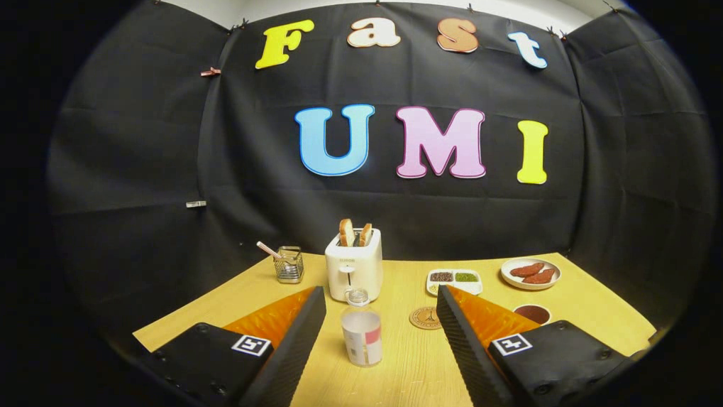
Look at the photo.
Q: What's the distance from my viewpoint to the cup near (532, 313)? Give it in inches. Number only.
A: 11.1
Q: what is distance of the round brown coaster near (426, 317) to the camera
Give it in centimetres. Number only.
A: 42.9
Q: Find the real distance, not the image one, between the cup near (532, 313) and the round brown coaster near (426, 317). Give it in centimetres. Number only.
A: 22.5
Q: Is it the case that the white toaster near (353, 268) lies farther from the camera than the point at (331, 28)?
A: No
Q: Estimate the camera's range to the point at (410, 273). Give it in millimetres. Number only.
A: 659
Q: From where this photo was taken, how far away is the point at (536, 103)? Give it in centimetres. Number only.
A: 71.1
